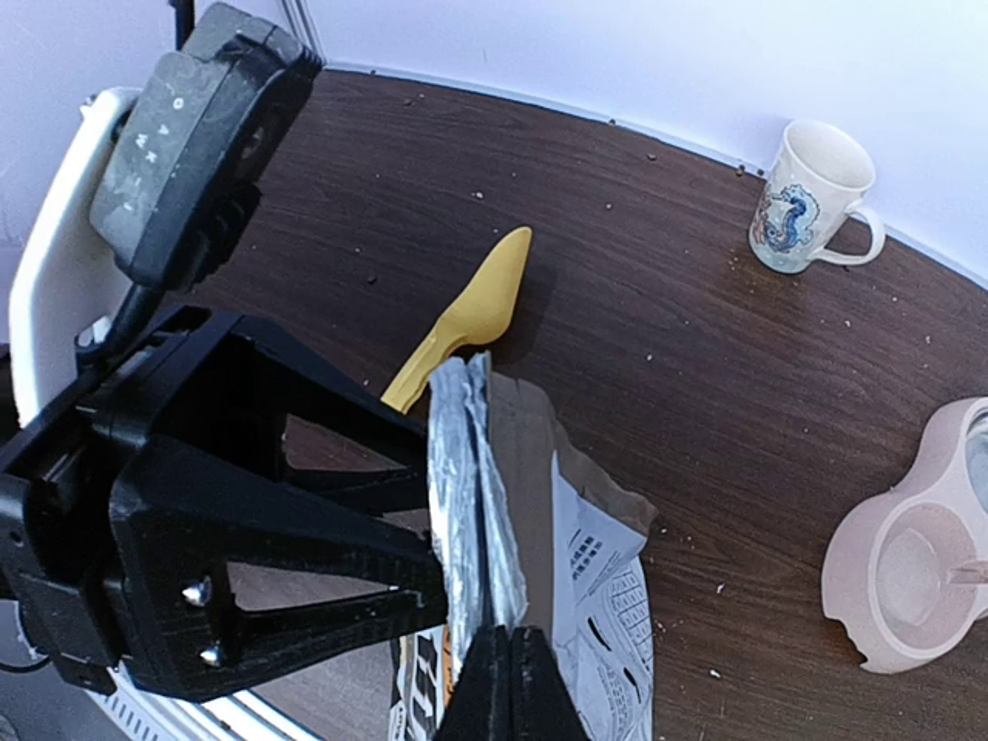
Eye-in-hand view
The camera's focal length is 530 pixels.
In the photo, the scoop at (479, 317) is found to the left of the gripper.
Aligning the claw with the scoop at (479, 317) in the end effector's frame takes 0.02 meters left and 0.05 meters down.
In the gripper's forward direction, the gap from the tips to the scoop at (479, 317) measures 0.34 meters.
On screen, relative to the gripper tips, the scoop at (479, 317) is higher.
